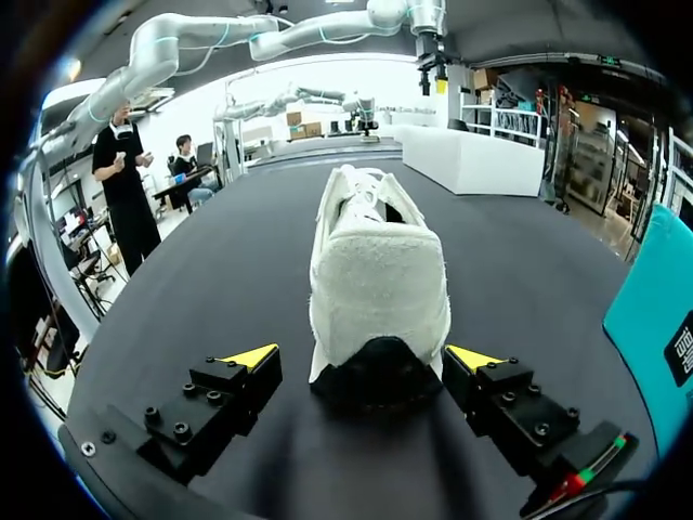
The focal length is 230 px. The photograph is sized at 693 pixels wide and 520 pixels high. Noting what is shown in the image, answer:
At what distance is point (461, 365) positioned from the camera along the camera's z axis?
0.08 m

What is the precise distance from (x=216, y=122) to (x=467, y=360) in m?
2.19

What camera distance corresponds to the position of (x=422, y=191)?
18.79 inches

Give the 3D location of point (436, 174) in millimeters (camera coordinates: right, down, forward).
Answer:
(189, -233, 526)

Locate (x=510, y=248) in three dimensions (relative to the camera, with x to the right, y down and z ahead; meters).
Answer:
(0.212, -0.026, 0.277)

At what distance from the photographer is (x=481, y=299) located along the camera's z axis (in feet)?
0.67

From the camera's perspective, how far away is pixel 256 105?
1.31m

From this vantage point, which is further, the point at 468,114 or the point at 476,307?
the point at 468,114

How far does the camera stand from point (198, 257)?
0.29 meters

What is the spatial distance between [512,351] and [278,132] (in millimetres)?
4674

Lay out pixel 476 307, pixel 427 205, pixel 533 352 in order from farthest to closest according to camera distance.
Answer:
pixel 427 205, pixel 476 307, pixel 533 352

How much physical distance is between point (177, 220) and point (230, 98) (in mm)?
2673

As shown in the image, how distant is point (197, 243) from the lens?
33.5 centimetres

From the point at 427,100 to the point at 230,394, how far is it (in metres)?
5.22

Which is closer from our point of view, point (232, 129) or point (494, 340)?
point (494, 340)

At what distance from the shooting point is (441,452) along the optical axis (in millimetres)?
98

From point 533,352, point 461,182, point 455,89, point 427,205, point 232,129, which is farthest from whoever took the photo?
point 455,89

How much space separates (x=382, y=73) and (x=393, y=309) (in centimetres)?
506.5

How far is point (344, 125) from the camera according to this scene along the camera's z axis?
3175mm

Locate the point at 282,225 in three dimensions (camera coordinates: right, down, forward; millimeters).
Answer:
(-134, -68, 359)

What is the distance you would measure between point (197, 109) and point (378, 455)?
5.65 meters

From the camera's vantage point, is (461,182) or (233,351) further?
(461,182)

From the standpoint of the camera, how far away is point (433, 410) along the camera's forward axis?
0.404 feet
